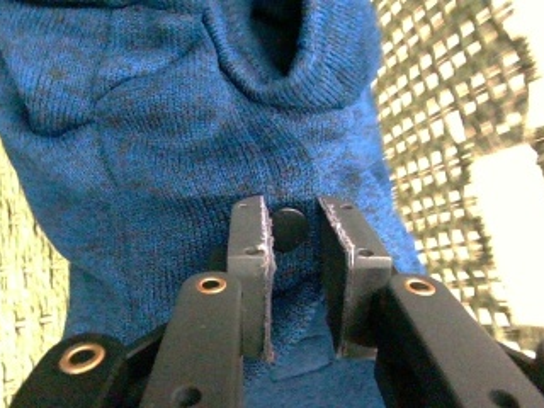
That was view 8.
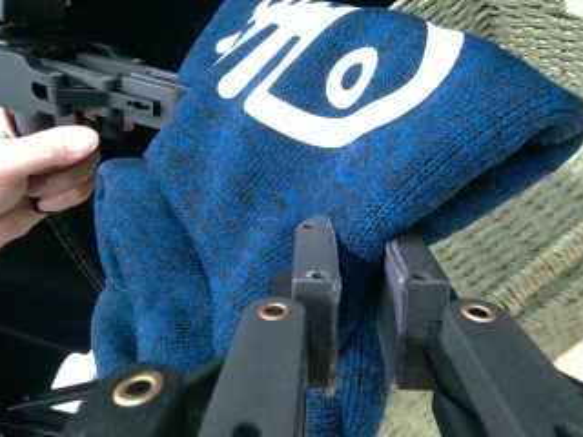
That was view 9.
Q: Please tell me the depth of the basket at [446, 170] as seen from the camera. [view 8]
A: About 8.2 inches.
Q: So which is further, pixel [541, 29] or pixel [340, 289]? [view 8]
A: Pixel [541, 29].
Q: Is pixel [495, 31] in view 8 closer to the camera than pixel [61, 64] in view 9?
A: Yes.
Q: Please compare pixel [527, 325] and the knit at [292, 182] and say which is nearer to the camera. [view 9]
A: The knit at [292, 182].
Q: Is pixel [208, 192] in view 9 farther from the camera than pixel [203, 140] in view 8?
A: Yes.
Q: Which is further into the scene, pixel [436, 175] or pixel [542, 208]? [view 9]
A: Pixel [542, 208].
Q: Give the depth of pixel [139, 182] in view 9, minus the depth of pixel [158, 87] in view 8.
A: 3.3 inches.
